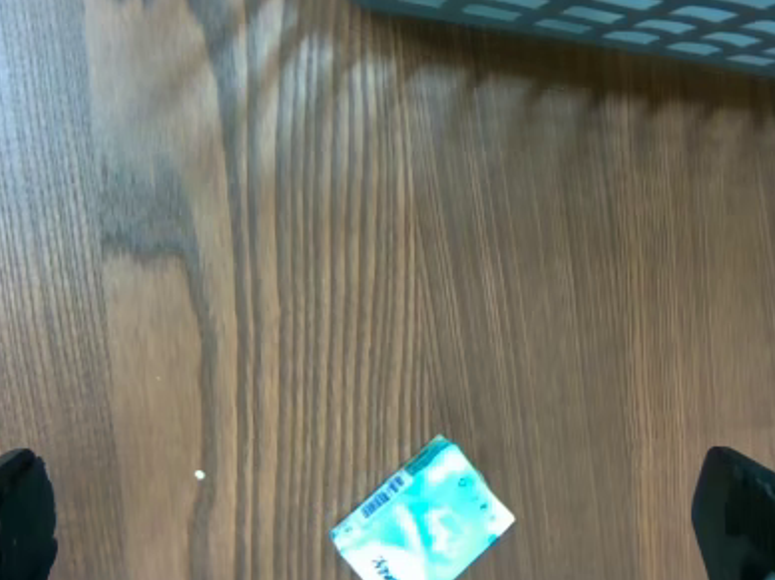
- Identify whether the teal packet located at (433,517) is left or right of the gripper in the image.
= right
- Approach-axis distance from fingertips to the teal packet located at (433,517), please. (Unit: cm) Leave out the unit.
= 15.1
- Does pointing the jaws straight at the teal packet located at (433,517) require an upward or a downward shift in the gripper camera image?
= down
